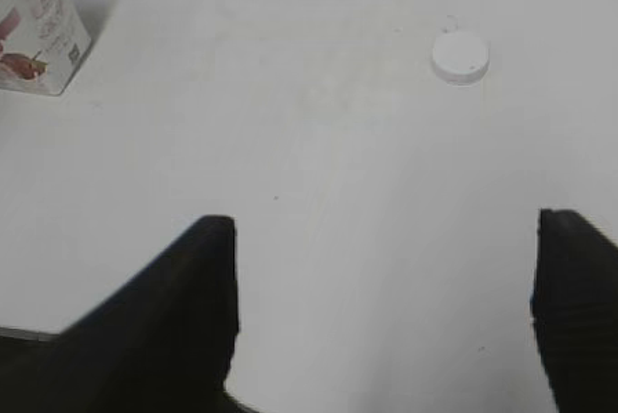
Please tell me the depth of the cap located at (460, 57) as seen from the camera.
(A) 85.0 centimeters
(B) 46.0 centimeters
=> B
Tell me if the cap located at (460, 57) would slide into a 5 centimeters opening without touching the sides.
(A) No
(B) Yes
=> B
